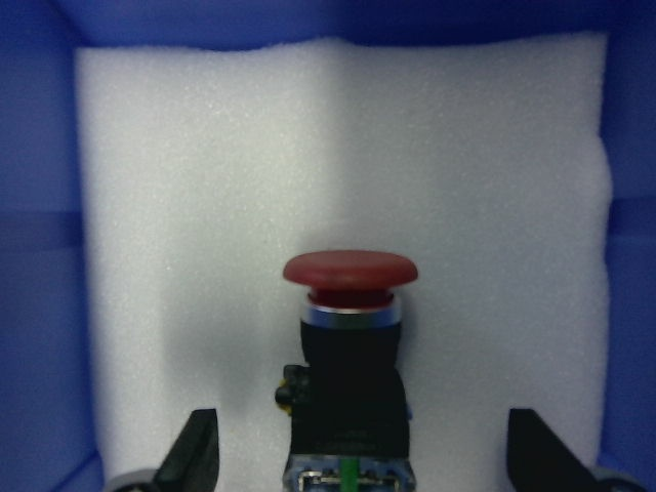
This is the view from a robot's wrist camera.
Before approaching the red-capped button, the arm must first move 0.7 cm to the left and 5.4 cm up.
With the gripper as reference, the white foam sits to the right.
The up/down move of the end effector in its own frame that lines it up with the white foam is 8.6 cm up.
